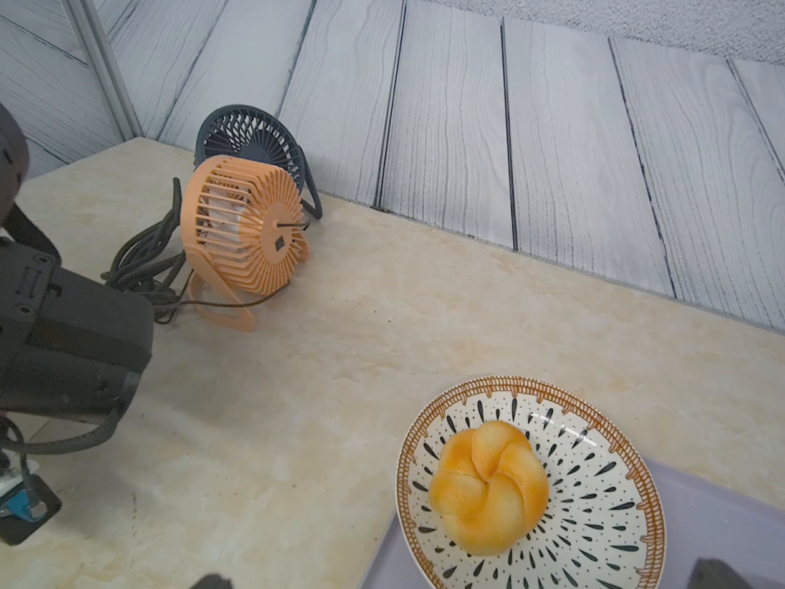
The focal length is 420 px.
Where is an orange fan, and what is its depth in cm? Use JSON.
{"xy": [246, 245], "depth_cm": 39.9}
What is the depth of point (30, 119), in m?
0.64
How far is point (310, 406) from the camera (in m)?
0.39
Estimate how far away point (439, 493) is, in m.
0.31
